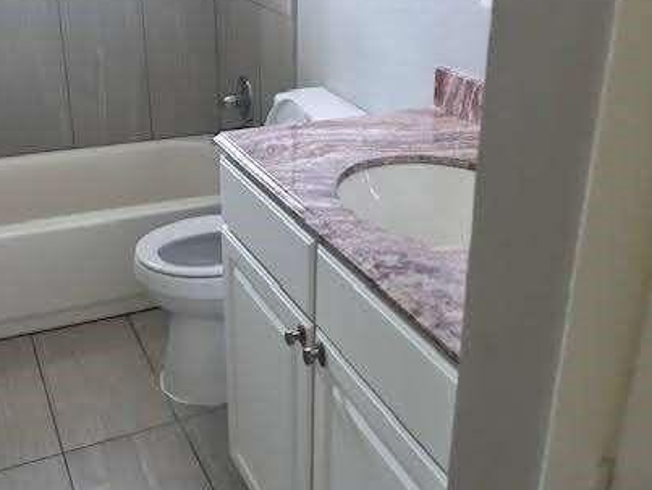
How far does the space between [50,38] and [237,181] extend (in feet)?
5.95

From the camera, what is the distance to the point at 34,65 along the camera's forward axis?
301 cm

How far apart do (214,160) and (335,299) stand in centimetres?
207

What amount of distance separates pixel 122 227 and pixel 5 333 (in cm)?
51

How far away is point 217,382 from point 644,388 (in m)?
1.86

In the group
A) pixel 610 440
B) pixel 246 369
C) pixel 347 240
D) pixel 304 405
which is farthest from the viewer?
pixel 246 369

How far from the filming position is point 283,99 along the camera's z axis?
7.58ft

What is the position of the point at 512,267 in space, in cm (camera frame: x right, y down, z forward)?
(15, 2, 62)

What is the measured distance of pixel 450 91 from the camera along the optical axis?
1.72m

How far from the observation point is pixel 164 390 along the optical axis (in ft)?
7.69

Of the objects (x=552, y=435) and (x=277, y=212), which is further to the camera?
(x=277, y=212)

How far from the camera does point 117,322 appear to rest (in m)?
2.71

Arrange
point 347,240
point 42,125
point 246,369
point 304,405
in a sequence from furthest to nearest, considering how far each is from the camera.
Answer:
point 42,125
point 246,369
point 304,405
point 347,240

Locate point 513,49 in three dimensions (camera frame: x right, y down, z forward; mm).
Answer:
(142, -148, 582)

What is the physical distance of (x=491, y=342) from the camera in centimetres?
66

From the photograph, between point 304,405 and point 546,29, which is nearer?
point 546,29

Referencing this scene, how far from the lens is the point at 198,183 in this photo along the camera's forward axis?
3233mm

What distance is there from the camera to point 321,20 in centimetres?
233

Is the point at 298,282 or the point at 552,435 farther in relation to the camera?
the point at 298,282

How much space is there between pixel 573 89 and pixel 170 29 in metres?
2.87

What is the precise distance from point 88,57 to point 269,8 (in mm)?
838

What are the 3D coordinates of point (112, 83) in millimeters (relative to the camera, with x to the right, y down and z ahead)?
(-855, -650, 3158)

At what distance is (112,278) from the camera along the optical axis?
8.71 feet
